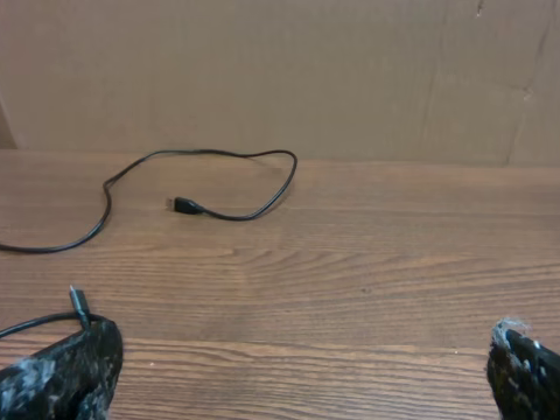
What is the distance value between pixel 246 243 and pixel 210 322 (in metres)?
0.115

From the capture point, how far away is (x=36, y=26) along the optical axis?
0.568 meters

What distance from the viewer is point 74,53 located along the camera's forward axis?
0.581 metres

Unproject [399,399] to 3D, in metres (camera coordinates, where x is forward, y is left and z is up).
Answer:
(0.253, -0.082, -0.130)

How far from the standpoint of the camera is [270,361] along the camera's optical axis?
285 millimetres

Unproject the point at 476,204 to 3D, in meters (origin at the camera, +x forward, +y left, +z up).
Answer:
(0.477, -0.258, 0.007)

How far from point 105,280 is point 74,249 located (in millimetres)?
74

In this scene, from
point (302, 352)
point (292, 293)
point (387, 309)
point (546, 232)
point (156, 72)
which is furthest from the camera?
point (156, 72)

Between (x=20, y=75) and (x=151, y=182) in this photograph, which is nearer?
(x=151, y=182)

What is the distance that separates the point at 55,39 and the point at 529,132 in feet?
2.389

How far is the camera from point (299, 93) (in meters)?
0.574

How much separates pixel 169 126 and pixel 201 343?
1.360 ft

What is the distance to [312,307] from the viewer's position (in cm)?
33.1

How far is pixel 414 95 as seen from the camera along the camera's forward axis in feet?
1.824

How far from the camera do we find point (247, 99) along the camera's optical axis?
1.924ft

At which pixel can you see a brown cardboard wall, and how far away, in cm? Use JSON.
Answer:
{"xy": [309, 70], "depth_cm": 55.5}

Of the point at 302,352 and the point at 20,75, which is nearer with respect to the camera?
the point at 302,352

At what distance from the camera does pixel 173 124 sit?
619mm
